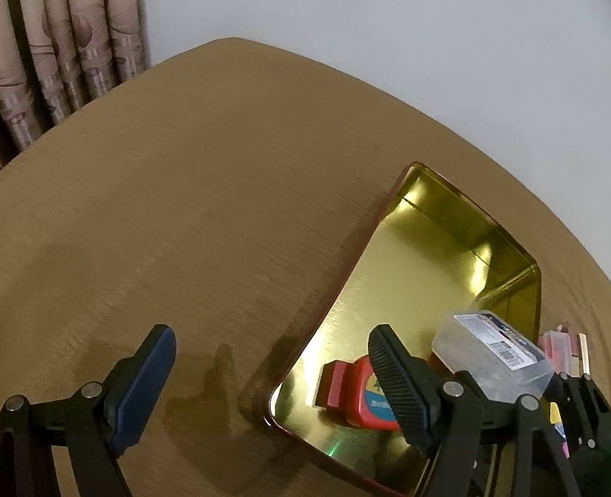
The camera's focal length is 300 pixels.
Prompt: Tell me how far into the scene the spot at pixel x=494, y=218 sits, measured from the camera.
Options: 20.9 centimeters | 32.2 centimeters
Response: 32.2 centimeters

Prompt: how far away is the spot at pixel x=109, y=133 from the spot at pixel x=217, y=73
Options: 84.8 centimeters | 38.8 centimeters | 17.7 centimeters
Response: 17.7 centimeters

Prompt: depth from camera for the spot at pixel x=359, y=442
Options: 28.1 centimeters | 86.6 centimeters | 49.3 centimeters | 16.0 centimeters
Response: 16.0 centimeters

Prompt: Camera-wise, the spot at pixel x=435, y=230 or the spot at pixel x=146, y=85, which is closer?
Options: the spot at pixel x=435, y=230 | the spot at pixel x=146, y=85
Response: the spot at pixel x=435, y=230

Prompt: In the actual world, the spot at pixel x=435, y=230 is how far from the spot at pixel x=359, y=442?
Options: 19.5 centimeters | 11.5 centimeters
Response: 19.5 centimeters

